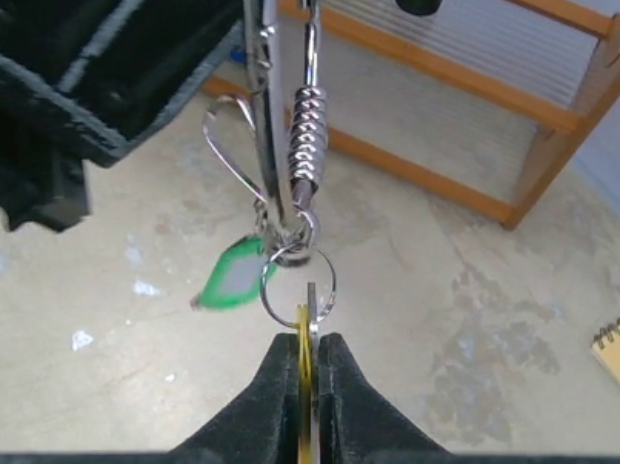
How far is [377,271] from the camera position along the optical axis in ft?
1.894

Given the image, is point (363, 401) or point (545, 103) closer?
point (363, 401)

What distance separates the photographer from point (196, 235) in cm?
57.7

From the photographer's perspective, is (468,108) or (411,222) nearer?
(411,222)

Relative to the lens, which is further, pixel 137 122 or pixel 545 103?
pixel 545 103

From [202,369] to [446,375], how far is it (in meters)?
0.216

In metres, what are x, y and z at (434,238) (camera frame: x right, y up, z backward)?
(0.124, -0.008, -0.602)

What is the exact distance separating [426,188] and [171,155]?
0.861 feet

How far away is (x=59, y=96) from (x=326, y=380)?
7.9 cm

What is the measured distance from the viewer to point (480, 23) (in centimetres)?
54.2

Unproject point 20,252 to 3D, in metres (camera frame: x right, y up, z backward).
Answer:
(-0.263, -0.019, -0.550)

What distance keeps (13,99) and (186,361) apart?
42.0cm

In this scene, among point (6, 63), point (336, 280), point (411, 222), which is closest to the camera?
point (6, 63)

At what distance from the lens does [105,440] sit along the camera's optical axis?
0.475 meters

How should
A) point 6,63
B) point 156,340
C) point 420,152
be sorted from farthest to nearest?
point 420,152, point 156,340, point 6,63

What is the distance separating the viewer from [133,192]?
1.947ft

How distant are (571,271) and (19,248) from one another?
530 millimetres

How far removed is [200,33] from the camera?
140 millimetres

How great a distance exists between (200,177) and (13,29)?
0.495 meters

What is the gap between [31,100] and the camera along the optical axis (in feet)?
0.402

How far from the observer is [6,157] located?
12.7cm

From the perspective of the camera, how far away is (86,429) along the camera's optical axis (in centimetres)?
47.8

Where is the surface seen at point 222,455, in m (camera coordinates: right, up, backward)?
(-0.011, -0.028, -0.074)
